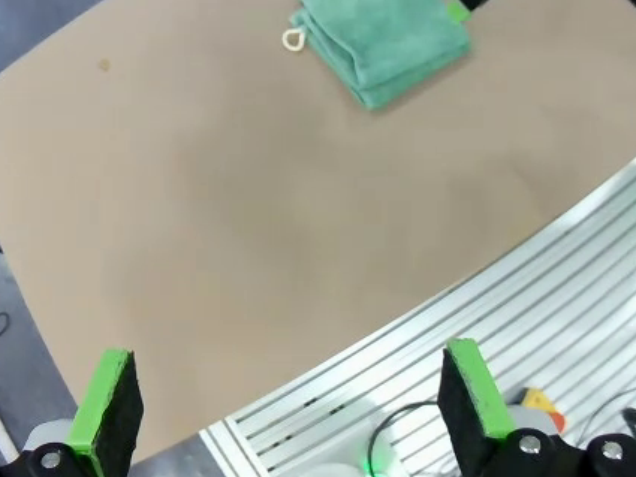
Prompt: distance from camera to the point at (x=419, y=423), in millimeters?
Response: 771 mm.

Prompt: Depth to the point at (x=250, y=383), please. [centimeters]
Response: 64.9 cm.

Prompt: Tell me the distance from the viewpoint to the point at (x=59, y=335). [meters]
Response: 0.665 m.

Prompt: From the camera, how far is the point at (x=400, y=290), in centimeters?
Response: 65.3 cm.

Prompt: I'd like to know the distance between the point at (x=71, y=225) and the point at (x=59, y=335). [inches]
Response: 5.9 in.

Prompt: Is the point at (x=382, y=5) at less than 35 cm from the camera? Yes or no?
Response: No.

